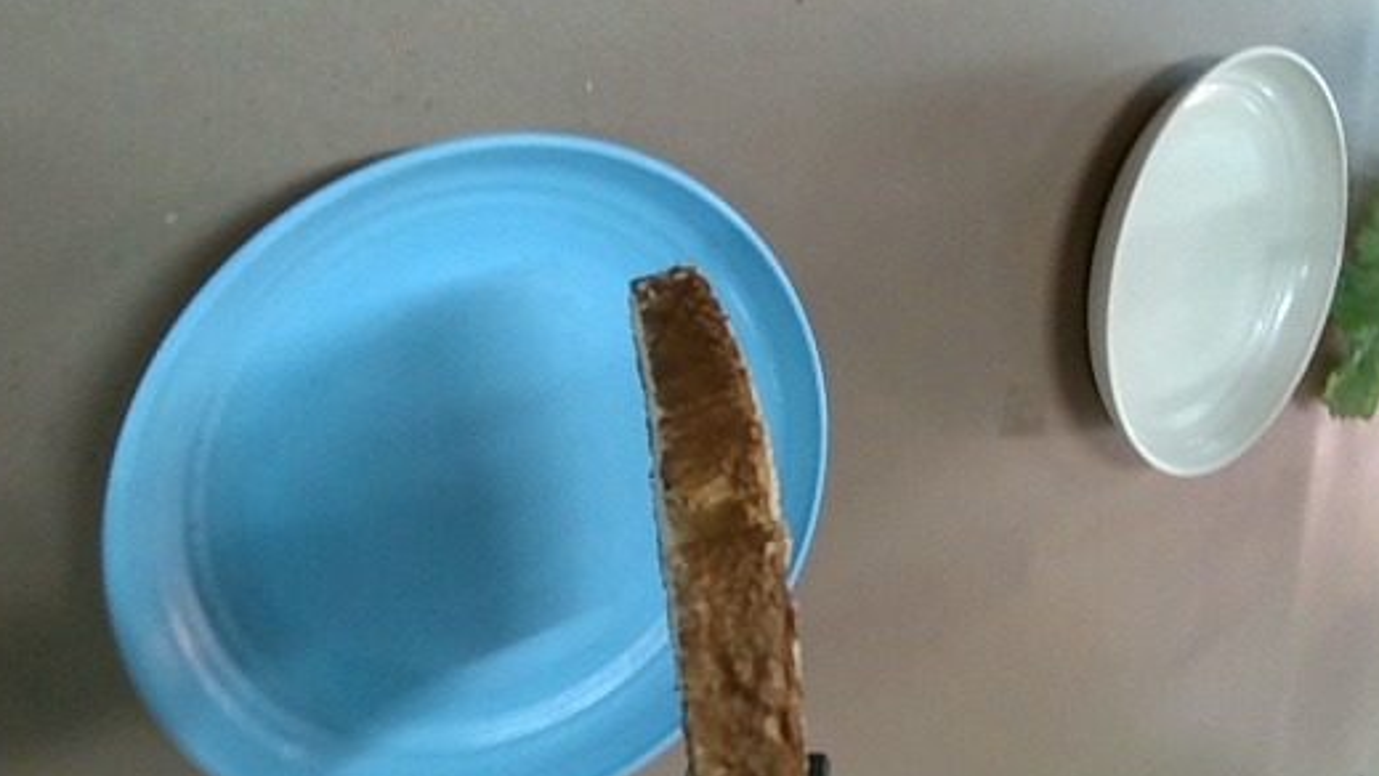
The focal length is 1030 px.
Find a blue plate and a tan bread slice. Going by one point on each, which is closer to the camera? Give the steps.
Blue plate: pixel (381, 532), depth ≈ 27.4 cm
Tan bread slice: pixel (724, 540), depth ≈ 12.0 cm
Depths: 12.0 < 27.4
Closer to the camera: tan bread slice
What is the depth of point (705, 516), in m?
0.120
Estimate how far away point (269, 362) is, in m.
0.244
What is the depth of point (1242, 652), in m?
0.650
